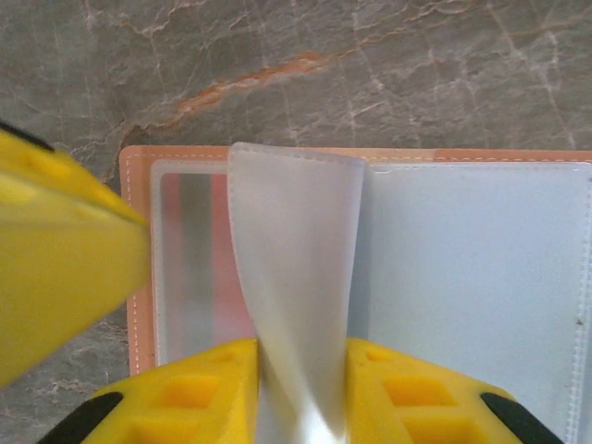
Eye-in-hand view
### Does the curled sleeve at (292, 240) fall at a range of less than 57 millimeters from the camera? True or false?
False.

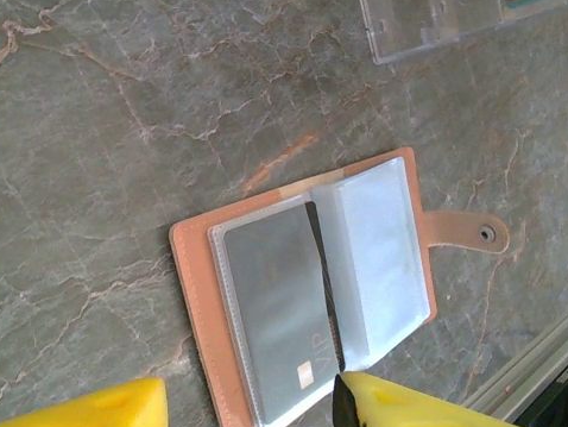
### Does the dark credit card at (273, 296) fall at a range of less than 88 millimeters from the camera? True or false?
False.

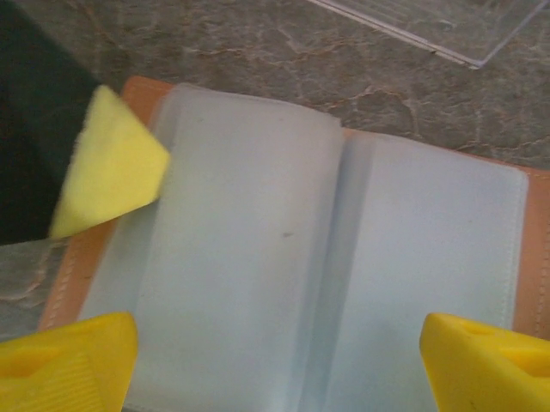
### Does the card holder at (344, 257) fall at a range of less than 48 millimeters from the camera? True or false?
False.

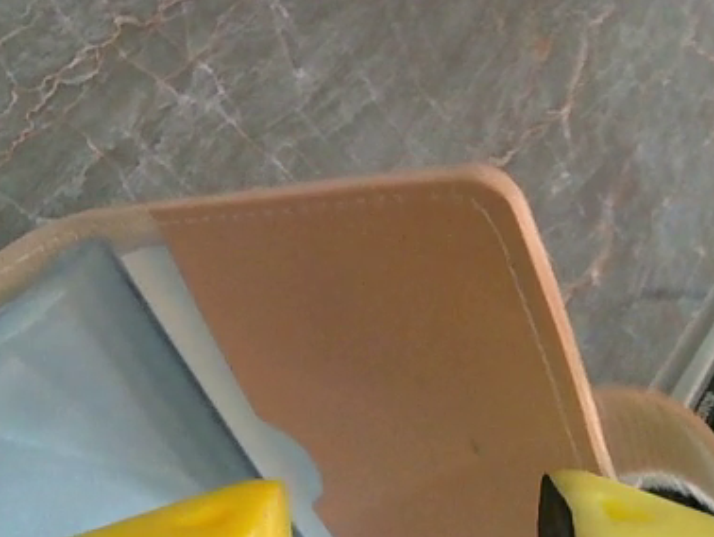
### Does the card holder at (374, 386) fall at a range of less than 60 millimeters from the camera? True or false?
False.

